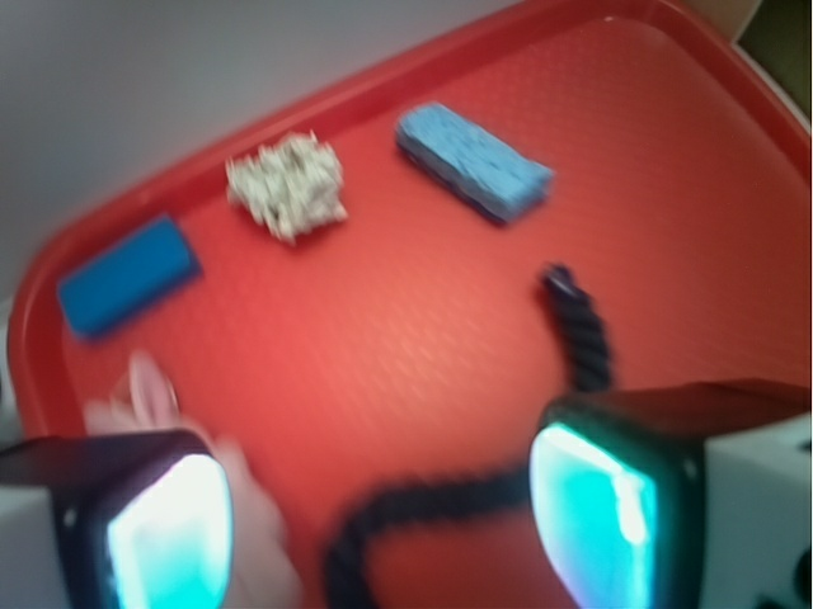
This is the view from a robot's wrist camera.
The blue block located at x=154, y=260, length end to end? Around 2.5 inches long.
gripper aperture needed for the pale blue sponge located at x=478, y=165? Just about 1.1 inches.
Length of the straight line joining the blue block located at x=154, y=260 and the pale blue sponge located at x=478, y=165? It's about 5.8 inches.
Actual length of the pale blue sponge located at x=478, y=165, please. About 2.8 inches.
